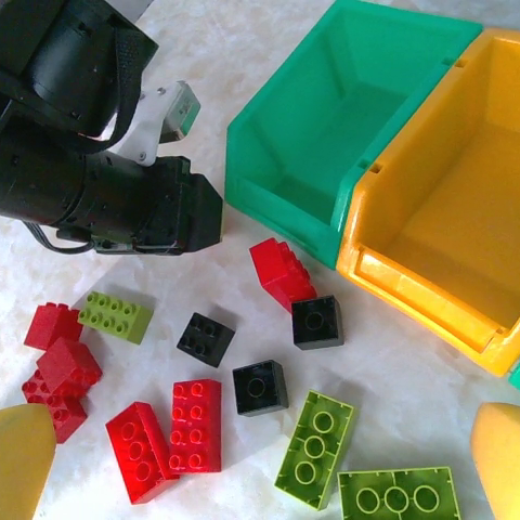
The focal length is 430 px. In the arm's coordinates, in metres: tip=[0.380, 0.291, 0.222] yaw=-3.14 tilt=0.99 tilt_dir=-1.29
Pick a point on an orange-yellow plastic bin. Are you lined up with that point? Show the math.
Orange-yellow plastic bin: pixel (476, 226)
Spot straight below the gripper: (392, 464)
Gap right in the image ≈ 0.080 m
Gap up in the image ≈ 0.149 m
Image right, in the arm's axes = (cos(yaw), sin(yaw)) = (cos(-3.14), sin(-3.14)) = (-1.000, -0.002)
Image up, in the arm's axes = (-sin(yaw), cos(yaw)) = (0.002, -1.000)
Move = gap right × image right + gap up × image up = 0.080 × (-1.000, -0.002) + 0.149 × (0.002, -1.000) = (-0.080, -0.149) m
Target = tip + move = (0.380, 0.291) + (-0.080, -0.149) = (0.300, 0.142) m
Distance to move = √((-0.080)² + (-0.149)²) = 0.169 m
Lined up (within 0.02 m)? 0.169 ≥ 0.02, so no
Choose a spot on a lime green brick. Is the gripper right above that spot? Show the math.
Lime green brick: pixel (111, 314)
Spot straight below the gripper: (392, 464)
Gap right in the image ≈ -0.220 m
Gap up in the image ≈ 0.123 m
Image right, in the arm's axes = (cos(yaw), sin(yaw)) = (cos(-3.14), sin(-3.14)) = (-1.000, -0.002)
Image up, in the arm's axes = (-sin(yaw), cos(yaw)) = (0.002, -1.000)
Move = gap right × image right + gap up × image up = -0.220 × (-1.000, -0.002) + 0.123 × (0.002, -1.000) = (0.220, -0.123) m
Target = tip + move = (0.380, 0.291) + (0.220, -0.123) = (0.600, 0.168) m
Distance to move = √(0.220² + (-0.123)²) = 0.252 m
Lined up (within 0.02 m)? 0.252 ≥ 0.02, so no
